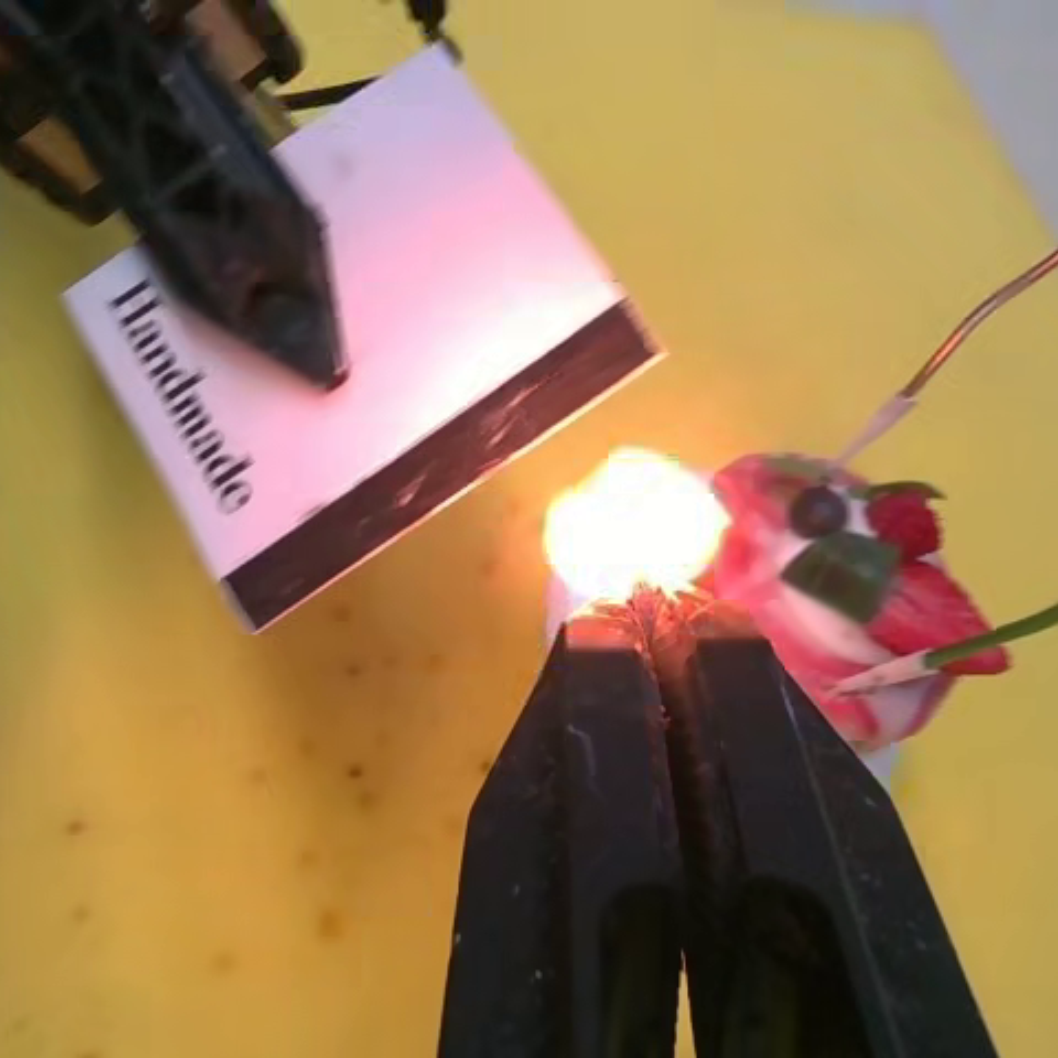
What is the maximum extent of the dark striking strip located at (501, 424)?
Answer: 7.7 centimeters
